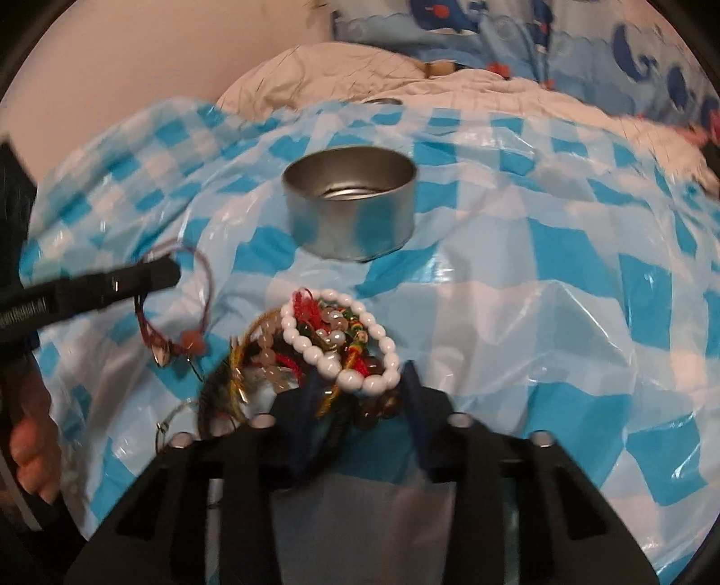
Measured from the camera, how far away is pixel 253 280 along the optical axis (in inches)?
7.22

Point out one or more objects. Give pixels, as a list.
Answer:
- white bead bracelet (360, 342)

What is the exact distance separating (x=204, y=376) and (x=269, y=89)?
75.6 centimetres

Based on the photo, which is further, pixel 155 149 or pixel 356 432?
pixel 155 149

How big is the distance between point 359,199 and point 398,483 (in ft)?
0.469

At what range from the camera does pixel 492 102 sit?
18.15 inches

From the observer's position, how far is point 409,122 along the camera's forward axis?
421mm

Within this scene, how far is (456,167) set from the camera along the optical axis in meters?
0.268

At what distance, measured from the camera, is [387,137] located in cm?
32.2

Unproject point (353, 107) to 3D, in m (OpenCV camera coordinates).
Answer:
(-0.014, -0.375, 0.439)

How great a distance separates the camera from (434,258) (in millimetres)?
143

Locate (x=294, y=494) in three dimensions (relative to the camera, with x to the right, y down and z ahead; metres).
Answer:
(-0.027, 0.077, 0.089)

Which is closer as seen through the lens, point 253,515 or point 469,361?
point 253,515

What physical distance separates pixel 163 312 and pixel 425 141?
349mm

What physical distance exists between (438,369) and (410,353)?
1.8 centimetres

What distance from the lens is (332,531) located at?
2.96 inches

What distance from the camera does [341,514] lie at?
80mm
